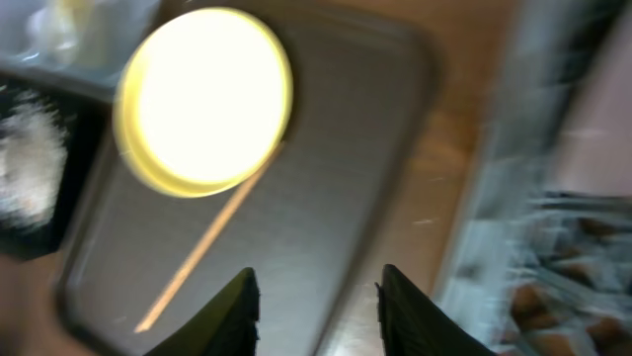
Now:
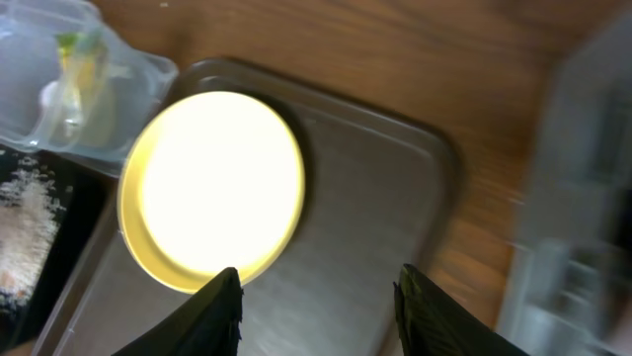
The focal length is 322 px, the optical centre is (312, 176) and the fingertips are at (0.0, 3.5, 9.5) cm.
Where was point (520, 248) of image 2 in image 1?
[488, 127]
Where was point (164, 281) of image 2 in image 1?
[166, 193]
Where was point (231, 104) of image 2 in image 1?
[220, 20]
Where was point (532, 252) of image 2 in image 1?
[499, 125]
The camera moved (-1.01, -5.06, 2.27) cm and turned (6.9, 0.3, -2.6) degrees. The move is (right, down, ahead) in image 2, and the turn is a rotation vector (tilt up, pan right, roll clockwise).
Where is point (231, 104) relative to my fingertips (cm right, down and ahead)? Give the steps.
Same point in image 1: (220, 20)
Lens distortion: small
Corrected for the turn = (220, 20) rotated by (-6.9, -0.3, 2.6) degrees = (229, 61)
Parallax in y = 61 - 104 = -43 px
Pixels from centre = 61 - 176 = -115 px
Depth = (focal length * move down - pixels from centre * move ahead) / parallax = (322 * (-5.06) - (-115) * 2.27) / (-43) = (-1629.32 - (-261.05)) / (-43) = -1368.27 / (-43) = 31.8 cm
Right of the camera = (x - centre x) * depth / focal length = (231 - 312) * 31.8 / 322 = -8.0 cm
Down from the camera = (y - centre y) * depth / focal length = (104 - 176) * 31.8 / 322 = -7.1 cm
Offset = (right, down, depth) - fingertips = (-8.0, -7.1, 31.8) - (0.0, 3.5, 9.5) = (-8.0, -10.6, 22.3) cm
Is that point where the fingertips would close? no
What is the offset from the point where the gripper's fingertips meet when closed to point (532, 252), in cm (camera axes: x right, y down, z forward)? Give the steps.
Same point in image 1: (499, 125)
Lens distortion: small
Corrected for the turn = (499, 125) rotated by (-6.9, -0.3, 2.6) degrees = (496, 173)
Parallax in y = 173 - 252 = -79 px
Pixels from centre = 173 - 176 = -3 px
Depth = (focal length * move down - pixels from centre * move ahead) / parallax = (322 * (-5.06) - (-3) * 2.27) / (-79) = (-1629.32 - (-6.81)) / (-79) = -1622.51 / (-79) = 20.5 cm
Right of the camera ~ 14.2 cm
Down from the camera ~ 4.9 cm
Offset = (right, down, depth) - fingertips = (14.2, 4.9, 20.5) - (0.0, 3.5, 9.5) = (14.2, 1.4, 11.0) cm
Is that point where the fingertips would close? no
